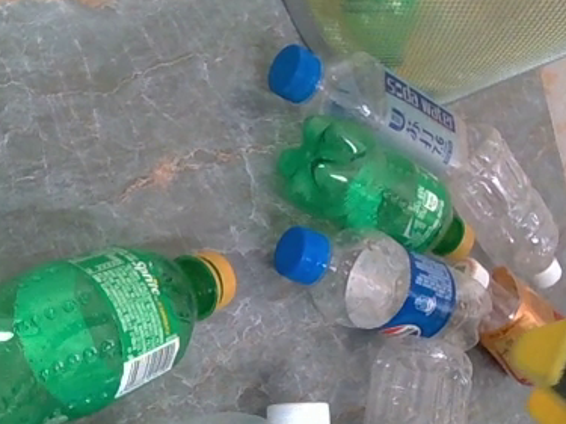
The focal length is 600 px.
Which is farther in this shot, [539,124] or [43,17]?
[539,124]

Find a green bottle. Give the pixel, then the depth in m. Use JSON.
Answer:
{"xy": [32, 347], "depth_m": 0.188}

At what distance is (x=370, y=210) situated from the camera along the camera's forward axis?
14.18 inches

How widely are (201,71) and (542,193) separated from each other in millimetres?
451

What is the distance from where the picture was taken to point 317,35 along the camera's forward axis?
43.1cm

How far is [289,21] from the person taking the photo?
0.434 m

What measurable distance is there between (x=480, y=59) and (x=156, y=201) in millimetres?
247

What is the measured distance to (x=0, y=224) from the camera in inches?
10.02

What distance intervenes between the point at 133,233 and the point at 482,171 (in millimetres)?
280

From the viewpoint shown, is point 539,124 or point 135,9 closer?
point 135,9

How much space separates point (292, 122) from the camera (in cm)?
40.4

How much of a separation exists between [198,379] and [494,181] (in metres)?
0.285

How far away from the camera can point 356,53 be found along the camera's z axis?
38.7 centimetres

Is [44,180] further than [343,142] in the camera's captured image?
No

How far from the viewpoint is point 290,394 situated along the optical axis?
1.094 ft

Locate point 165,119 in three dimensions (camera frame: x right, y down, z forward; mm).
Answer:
(-65, -50, 332)

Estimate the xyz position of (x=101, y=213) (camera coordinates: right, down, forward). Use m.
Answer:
(-0.088, 0.001, 0.288)

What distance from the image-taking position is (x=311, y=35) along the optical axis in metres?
0.433
